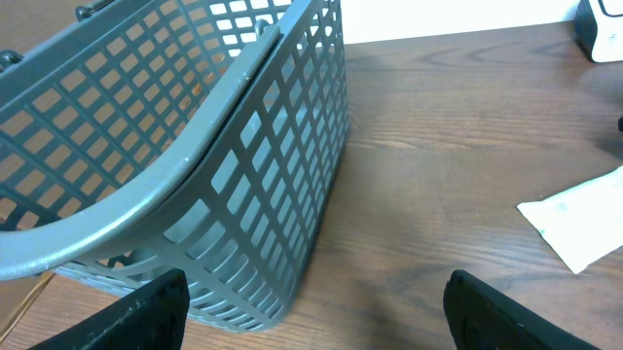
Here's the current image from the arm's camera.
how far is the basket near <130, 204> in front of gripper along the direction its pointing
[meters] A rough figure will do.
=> About 0.03 meters along the axis.
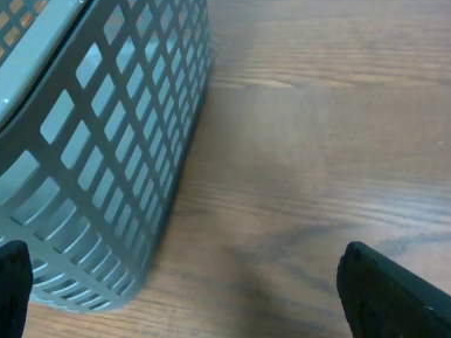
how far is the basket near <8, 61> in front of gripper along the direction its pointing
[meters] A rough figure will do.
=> About 0.07 meters along the axis.
